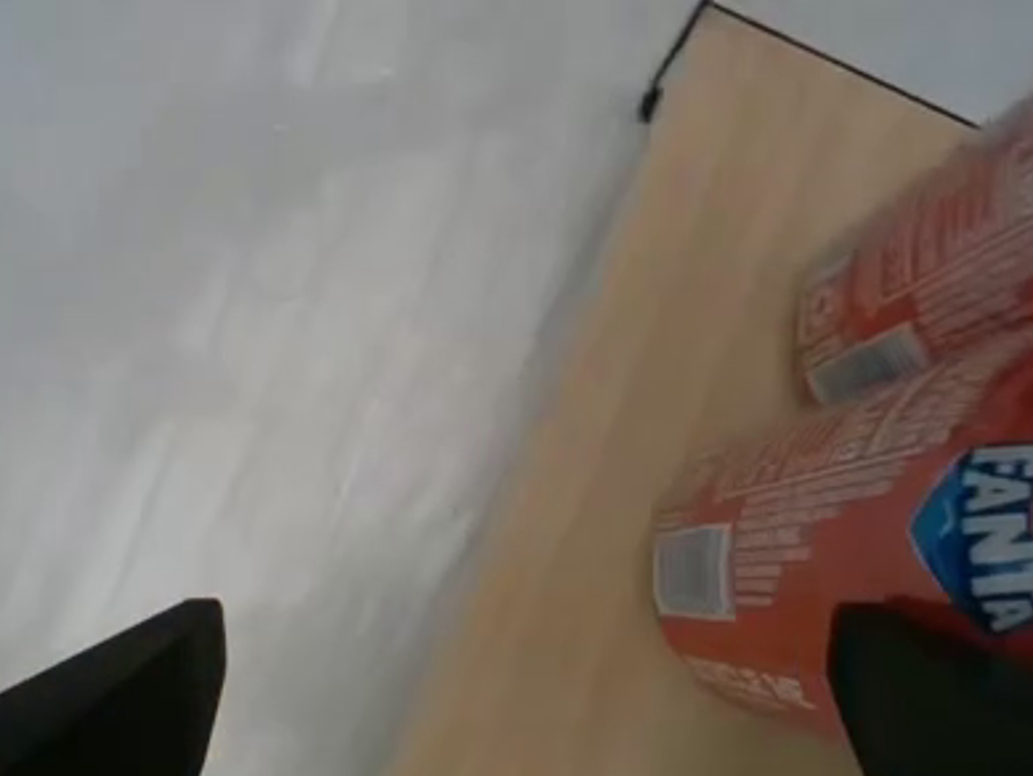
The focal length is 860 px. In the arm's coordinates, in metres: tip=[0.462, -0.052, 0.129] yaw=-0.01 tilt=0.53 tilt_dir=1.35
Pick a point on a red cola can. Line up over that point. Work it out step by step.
Red cola can: at (1031, 498)
Going straight down, the gripper lands at: (448, 631)
Gap right in the picture ≈ 0.050 m
Gap up in the picture ≈ 0.014 m
Picture right, in the arm's axes = (cos(yaw), sin(yaw)) = (cos(-0.01), sin(-0.01)) = (1.000, -0.010)
Picture up, in the arm's axes = (-sin(yaw), cos(yaw)) = (0.010, 1.000)
Move = gap right * picture right + gap up * picture up = 0.050 * (1.000, -0.010) + 0.014 * (0.010, 1.000) = (0.050, 0.013) m
Target = tip + move = (0.462, -0.052) + (0.050, 0.013) = (0.512, -0.039) m
Length of the move = sqrt(0.050^2 + 0.013^2) = 0.052 m
Lined up to begin with (within 0.02 m)? 0.052 >= 0.02, so no
